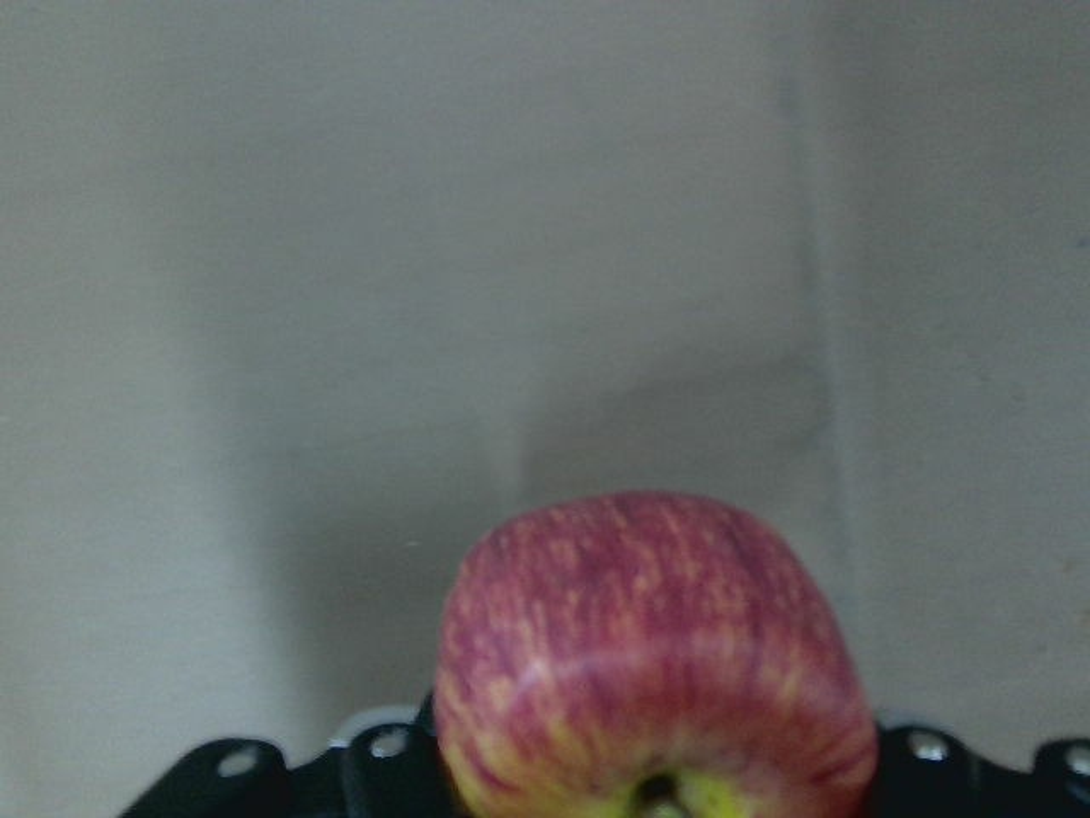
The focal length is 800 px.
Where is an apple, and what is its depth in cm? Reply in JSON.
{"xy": [644, 660], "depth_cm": 10.1}
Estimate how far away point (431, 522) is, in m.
0.207
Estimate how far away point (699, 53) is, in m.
0.187
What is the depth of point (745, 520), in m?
0.123
